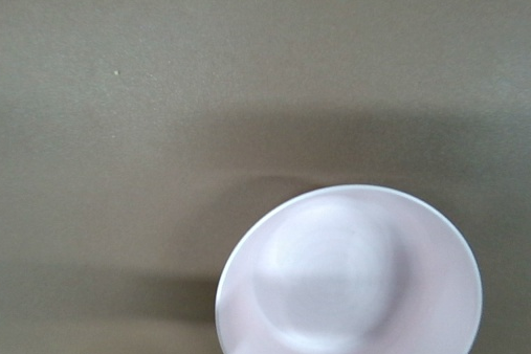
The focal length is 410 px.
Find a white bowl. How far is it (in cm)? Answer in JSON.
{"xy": [354, 272], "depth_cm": 22.3}
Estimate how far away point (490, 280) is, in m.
0.227
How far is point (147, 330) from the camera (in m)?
0.235
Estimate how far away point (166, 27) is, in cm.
19.1
